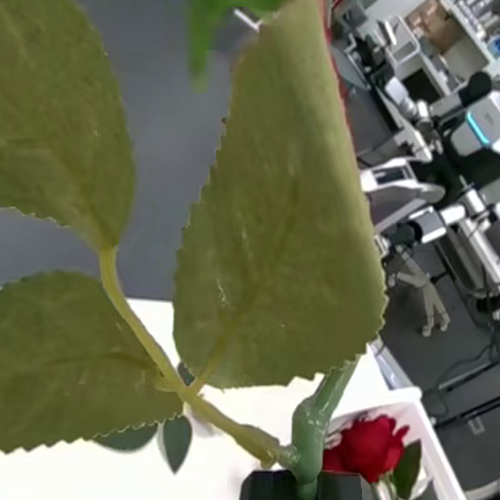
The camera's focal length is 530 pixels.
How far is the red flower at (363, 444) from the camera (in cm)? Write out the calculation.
Real size: about 7.9 cm
Opposite edges: (341, 439), (402, 455)
Size in pixels = sqrt((402 - 341)^2 + (455 - 439)^2) = 63 px
Distance = focal length * real size / size in pixels = 530 * 7.9 / 63 = 66.5 cm
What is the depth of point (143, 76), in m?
2.548
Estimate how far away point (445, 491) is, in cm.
72.3
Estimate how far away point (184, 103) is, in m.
2.708
